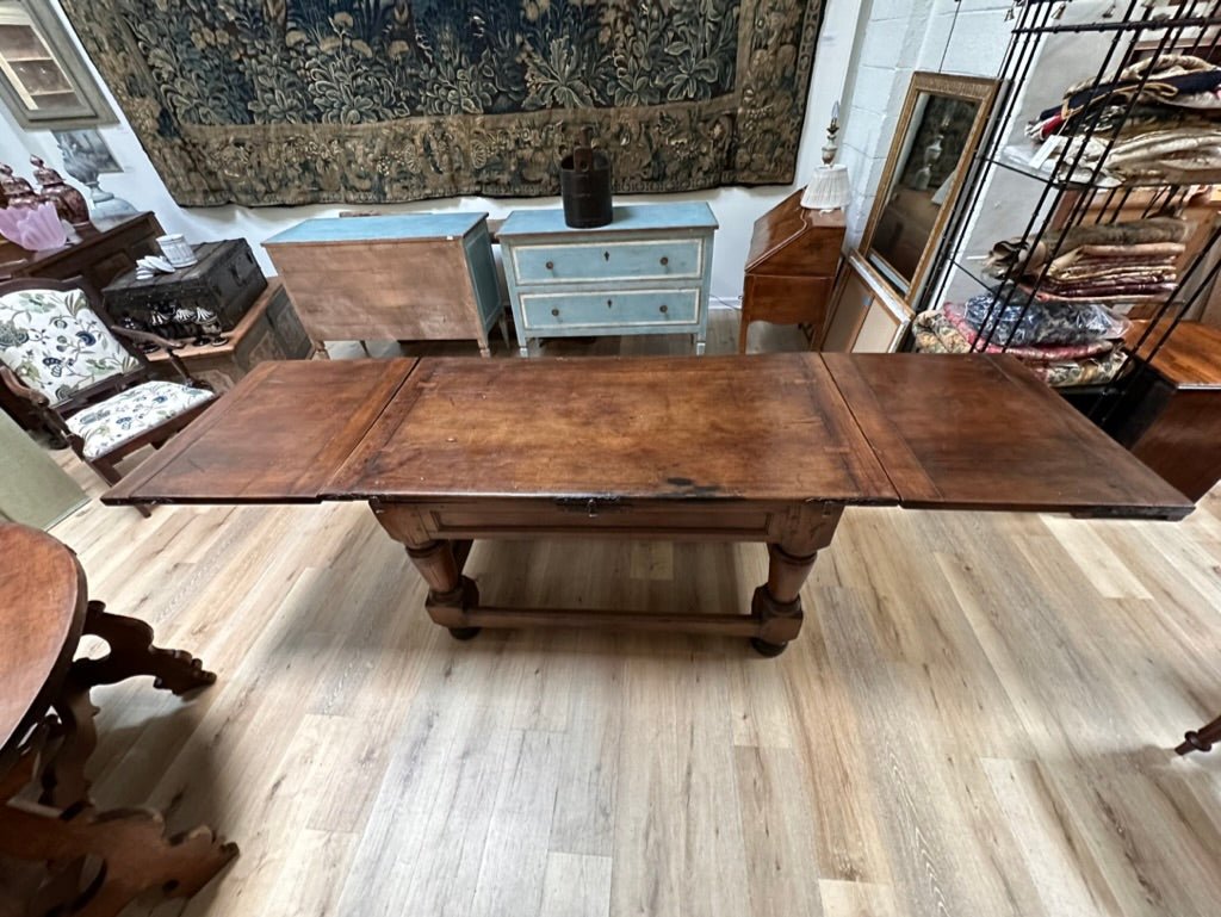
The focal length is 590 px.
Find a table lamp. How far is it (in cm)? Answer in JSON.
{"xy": [828, 175], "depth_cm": 252.3}
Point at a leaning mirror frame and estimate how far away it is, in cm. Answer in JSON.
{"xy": [943, 189], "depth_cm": 217.2}
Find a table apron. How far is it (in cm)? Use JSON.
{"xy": [612, 519], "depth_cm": 149.3}
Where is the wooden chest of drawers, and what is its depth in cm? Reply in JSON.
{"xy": [392, 277], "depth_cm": 274.5}
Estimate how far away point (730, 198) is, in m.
3.05
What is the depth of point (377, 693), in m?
1.76
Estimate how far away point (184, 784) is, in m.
1.60
